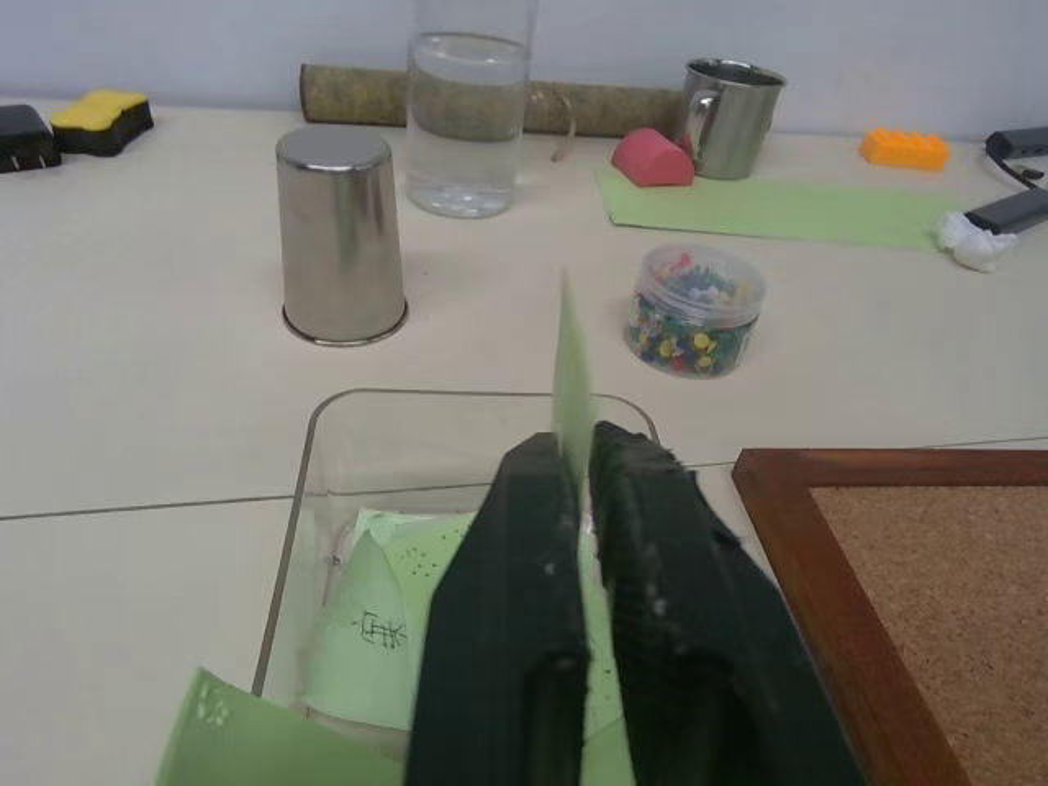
(1) To look directly at the steel cup, should a person facing the camera head-on turn left or right?
A: right B: left
Solution: A
(2) Viewed in portrait after a clockwise quarter-turn, does the steel cup lie toward the bottom or top?
A: bottom B: top
Solution: B
